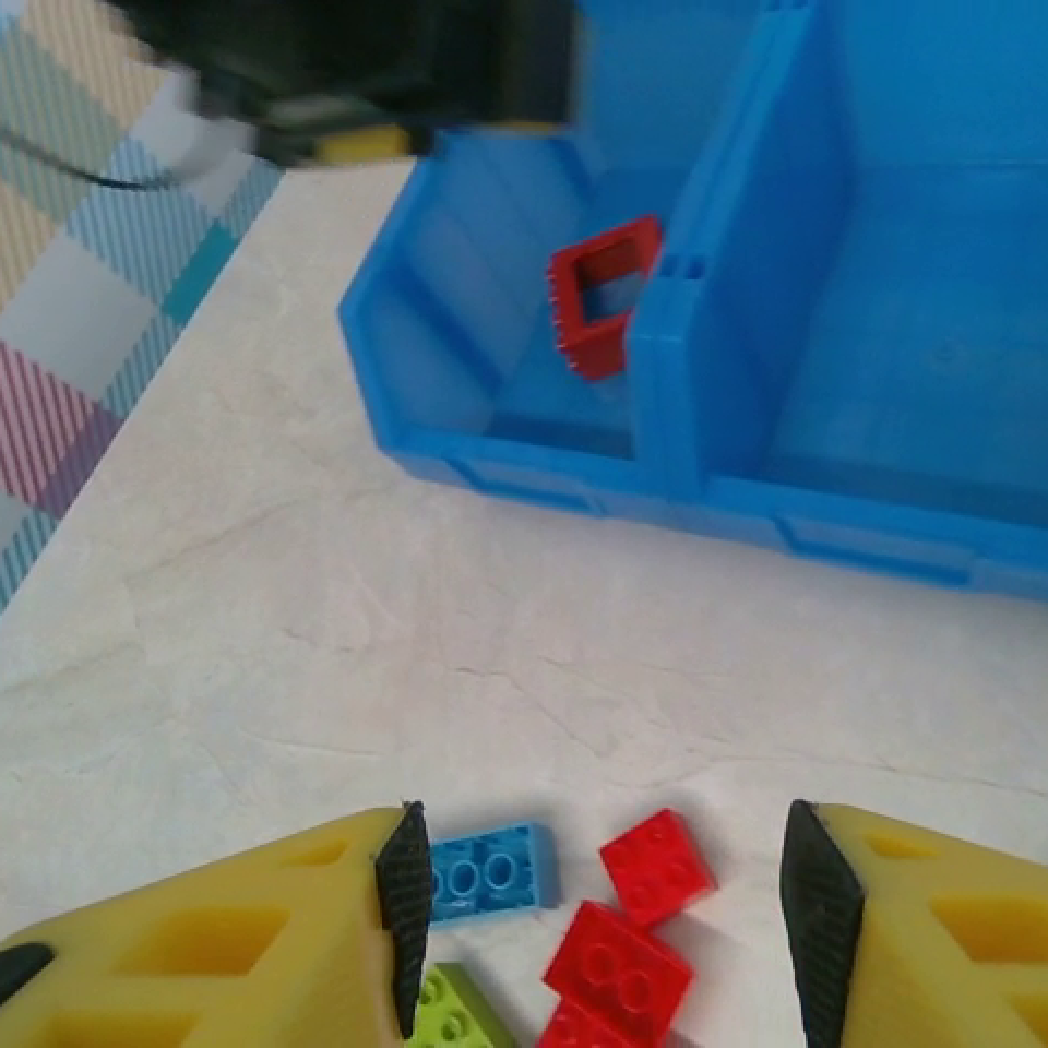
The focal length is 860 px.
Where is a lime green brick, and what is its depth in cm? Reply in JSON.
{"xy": [442, 987], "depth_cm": 32.0}
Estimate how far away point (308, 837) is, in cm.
8.1
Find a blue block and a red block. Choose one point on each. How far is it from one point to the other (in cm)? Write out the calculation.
Blue block: pixel (501, 872), depth ~ 33.5 cm
Red block: pixel (656, 863), depth ~ 31.1 cm
Gap across the image ~ 6.0 cm
Depth gap = 33.5 - 31.1 = 2.4 cm
Straight-line distance = sqrt(gap across the image**2 + depth gap**2) = sqrt(6.0**2 + 2.4**2) = 6.5 cm
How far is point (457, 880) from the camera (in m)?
0.334
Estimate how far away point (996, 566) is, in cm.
28.0
